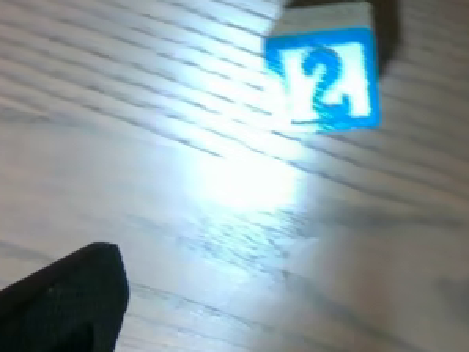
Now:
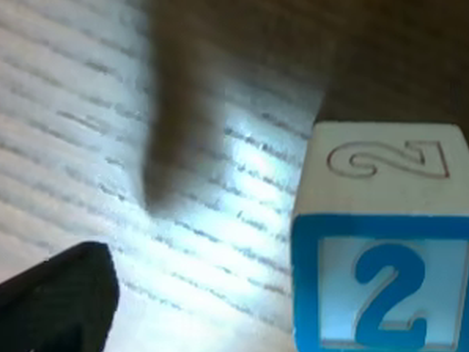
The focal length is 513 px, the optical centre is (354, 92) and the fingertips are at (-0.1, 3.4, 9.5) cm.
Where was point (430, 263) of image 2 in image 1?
[343, 59]
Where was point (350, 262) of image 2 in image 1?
[298, 65]
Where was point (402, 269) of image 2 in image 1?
[327, 65]
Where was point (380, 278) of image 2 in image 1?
[317, 73]
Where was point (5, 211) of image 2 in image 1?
[99, 97]
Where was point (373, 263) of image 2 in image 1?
[311, 63]
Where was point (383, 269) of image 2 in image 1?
[317, 66]
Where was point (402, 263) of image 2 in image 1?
[327, 61]
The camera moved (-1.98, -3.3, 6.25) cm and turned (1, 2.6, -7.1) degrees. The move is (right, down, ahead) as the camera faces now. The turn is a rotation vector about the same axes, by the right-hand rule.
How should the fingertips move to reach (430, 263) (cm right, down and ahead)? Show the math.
Match in image 1: (343, 59)
Lens distortion: small
Without the rotation = (343, 59) rotated by (-1, -2.6, 7.1) degrees = (323, 65)
Parallax in y = 65 - 263 = -198 px
Pixels from centre = 65 - 92 = -27 px
Depth = (focal length * move down - pixels from centre * move ahead) / parallax = (513 * (-3.3) - (-27) * 6.25) / (-198) = (-1692.9 - (-168.75)) / (-198) = -1524.15 / (-198) = 7.7 cm
Right of the camera = (x - centre x) * depth / focal length = (430 - 354) * 7.7 / 513 = 1.1 cm
Down from the camera = (y - centre y) * depth / focal length = (263 - 92) * 7.7 / 513 = 2.6 cm
From the fingertips = (right, down, depth) - fingertips = (1.1, 2.6, 7.7) - (-0.1, 3.4, 9.5) = (1.2, -0.8, -1.8) cm
Between the fingers? maybe
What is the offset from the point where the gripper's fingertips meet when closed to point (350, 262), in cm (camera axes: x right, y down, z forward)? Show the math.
Match in image 1: (298, 65)
Lens distortion: small
Without the rotation = (298, 65) rotated by (-1, -2.6, 7.1) degrees = (278, 66)
Parallax in y = 66 - 262 = -196 px
Pixels from centre = 66 - 92 = -26 px
Depth = (focal length * move down - pixels from centre * move ahead) / parallax = (513 * (-3.3) - (-26) * 6.25) / (-196) = (-1692.9 - (-162.5)) / (-196) = -1530.4 / (-196) = 7.8 cm
Right of the camera = (x - centre x) * depth / focal length = (350 - 354) * 7.8 / 513 = -0.1 cm
Down from the camera = (y - centre y) * depth / focal length = (262 - 92) * 7.8 / 513 = 2.6 cm
From the fingertips = (right, down, depth) - fingertips = (-0.1, 2.6, 7.8) - (-0.1, 3.4, 9.5) = (0.0, -0.8, -1.7) cm
Between the fingers? maybe
